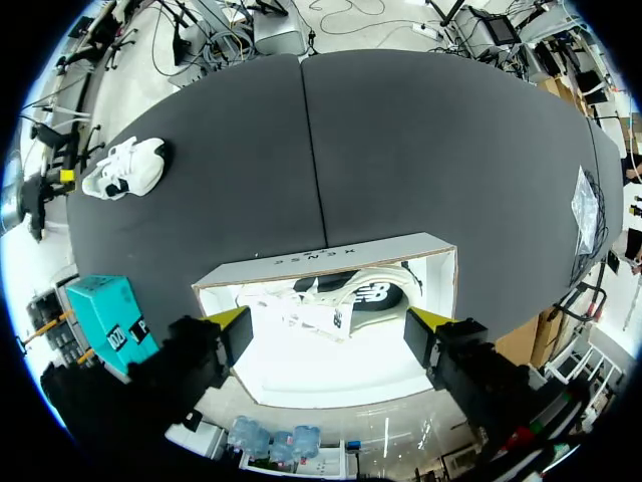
[INFO] pixel (288,140)-the shoe seen at (341,295) closer to camera: the shoe seen at (341,295)
[INFO] farther from camera (pixel (484,170) vs pixel (241,283)): pixel (484,170)
[INFO] pixel (456,165) to the shoe seen at (341,295) dist: 300 millimeters
[INFO] pixel (348,390) to pixel (319,261) straight line: 290 millimeters
